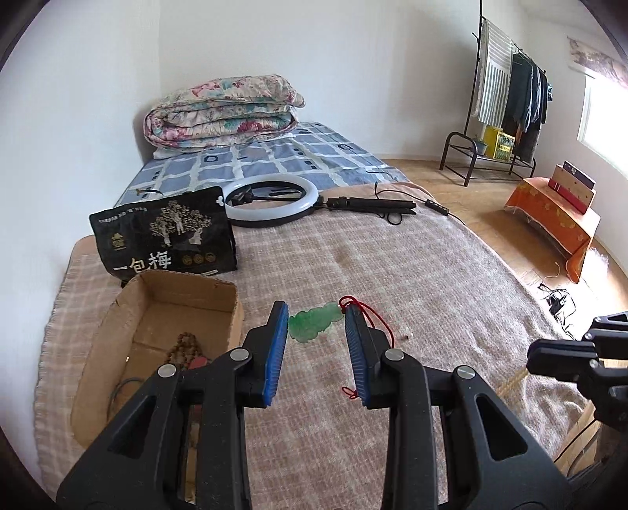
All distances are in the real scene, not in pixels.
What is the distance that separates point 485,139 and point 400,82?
0.92 m

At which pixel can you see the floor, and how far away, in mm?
(471, 188), 1601 mm

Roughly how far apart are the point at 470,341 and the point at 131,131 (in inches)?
49.75

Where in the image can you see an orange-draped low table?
(550, 215)

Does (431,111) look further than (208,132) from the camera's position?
Yes

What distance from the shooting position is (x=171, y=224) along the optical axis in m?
0.31

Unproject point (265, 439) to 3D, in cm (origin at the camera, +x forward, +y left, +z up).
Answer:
(19.2, 5.2, -20.2)

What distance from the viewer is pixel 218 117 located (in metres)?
0.90

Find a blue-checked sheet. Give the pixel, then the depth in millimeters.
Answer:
(275, 156), 879 millimeters

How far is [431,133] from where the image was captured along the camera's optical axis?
1.83 metres

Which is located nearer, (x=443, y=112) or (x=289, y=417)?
(x=289, y=417)

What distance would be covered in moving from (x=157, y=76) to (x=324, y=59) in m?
1.05

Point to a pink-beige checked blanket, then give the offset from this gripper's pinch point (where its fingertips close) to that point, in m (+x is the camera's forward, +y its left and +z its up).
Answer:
(393, 254), offset (0.304, -0.145, 0.021)

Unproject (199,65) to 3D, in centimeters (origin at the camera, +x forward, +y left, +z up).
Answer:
(101.0, 68.9, 108.3)

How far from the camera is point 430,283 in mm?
377

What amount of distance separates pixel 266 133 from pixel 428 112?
150.0 centimetres

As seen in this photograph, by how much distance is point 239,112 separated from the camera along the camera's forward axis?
917 mm

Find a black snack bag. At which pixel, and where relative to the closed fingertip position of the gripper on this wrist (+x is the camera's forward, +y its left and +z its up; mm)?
(165, 231), offset (178, 221, 59)

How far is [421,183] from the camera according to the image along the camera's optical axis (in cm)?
154.6

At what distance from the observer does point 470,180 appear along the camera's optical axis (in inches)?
67.84

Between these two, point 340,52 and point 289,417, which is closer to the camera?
point 289,417

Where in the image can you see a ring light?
(271, 199)

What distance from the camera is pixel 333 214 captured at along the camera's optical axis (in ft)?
1.74
